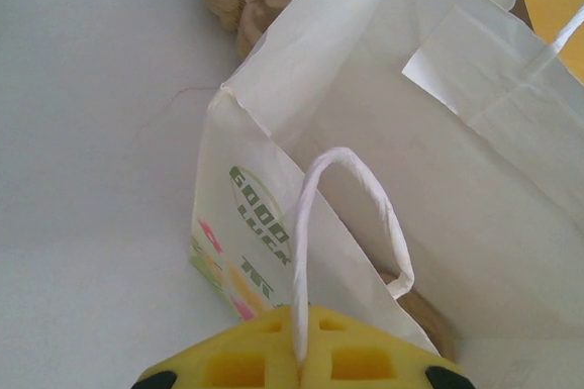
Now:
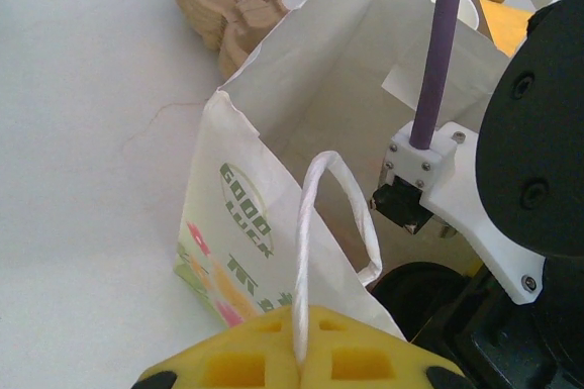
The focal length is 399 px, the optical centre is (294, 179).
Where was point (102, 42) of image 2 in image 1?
[118, 25]
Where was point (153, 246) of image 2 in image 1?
[168, 234]
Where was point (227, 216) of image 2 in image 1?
[240, 220]
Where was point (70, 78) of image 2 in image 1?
[85, 62]
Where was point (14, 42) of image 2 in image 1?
[30, 26]
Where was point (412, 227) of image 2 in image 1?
moved
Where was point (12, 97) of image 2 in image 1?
[28, 82]
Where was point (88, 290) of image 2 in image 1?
[104, 278]
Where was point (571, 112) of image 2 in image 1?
moved
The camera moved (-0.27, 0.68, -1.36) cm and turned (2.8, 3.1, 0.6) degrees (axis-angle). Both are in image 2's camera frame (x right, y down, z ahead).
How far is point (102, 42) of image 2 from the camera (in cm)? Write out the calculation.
In image 1: (118, 25)
Lens distortion: small
Corrected for the turn = (118, 25) rotated by (-2.8, -3.1, -0.6) degrees = (93, 45)
Disparity in x = 93 - 102 = -9 px, too small to triangulate
Depth ≈ 41.8 cm
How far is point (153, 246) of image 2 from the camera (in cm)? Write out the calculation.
In image 1: (168, 234)
Lens distortion: small
Corrected for the turn = (168, 234) rotated by (-2.8, -3.1, -0.6) degrees = (143, 257)
Disparity in y = 257 - 246 = 11 px
Pixels from centre = 257 - 179 = 78 px
Depth = (focal length * move down - pixels from centre * move ahead) / disparity = (399 * 0.68 - 78 * (-1.36)) / 11 = (271.32 - (-106.08)) / 11 = 377.4 / 11 = 34.3 cm
